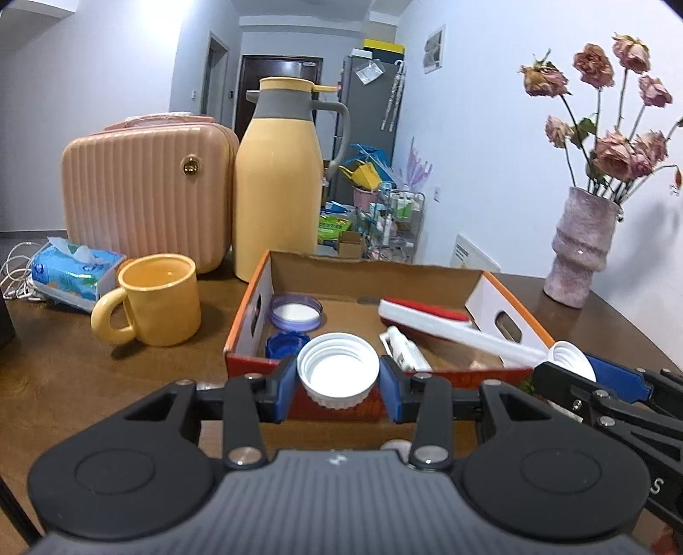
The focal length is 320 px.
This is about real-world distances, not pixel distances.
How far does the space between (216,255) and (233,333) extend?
0.249m

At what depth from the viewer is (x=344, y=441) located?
25.2 centimetres

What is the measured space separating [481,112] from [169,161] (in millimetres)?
1477

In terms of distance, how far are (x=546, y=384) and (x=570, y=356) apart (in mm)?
36

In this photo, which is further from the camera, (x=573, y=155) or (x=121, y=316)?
(x=573, y=155)

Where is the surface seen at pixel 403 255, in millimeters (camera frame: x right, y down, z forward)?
(451, -203, 2221)

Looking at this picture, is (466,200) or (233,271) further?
(466,200)

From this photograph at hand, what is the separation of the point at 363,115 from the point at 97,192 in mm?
2787

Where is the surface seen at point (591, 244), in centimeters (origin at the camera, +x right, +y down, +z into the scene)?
(49.3, -7.9, 47.9)

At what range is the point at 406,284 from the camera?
0.467m

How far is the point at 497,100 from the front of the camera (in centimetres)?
114.5

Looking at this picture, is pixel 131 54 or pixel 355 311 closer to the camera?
pixel 355 311

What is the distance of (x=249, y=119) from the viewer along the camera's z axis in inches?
159.25

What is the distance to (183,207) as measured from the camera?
1.371 feet

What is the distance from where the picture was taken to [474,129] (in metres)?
1.381

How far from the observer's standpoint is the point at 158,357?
12.14 inches

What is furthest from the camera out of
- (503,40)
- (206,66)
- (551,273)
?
(206,66)

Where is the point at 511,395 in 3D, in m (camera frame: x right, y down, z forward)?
(0.054, 0.035, 0.086)

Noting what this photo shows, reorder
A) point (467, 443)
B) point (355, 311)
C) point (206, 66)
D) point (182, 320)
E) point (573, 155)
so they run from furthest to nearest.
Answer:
point (206, 66)
point (573, 155)
point (355, 311)
point (182, 320)
point (467, 443)

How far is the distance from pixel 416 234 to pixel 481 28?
4.656 feet

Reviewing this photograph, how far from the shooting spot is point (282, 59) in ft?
12.188

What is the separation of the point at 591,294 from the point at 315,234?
0.722 m

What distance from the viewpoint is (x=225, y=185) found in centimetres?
42.9
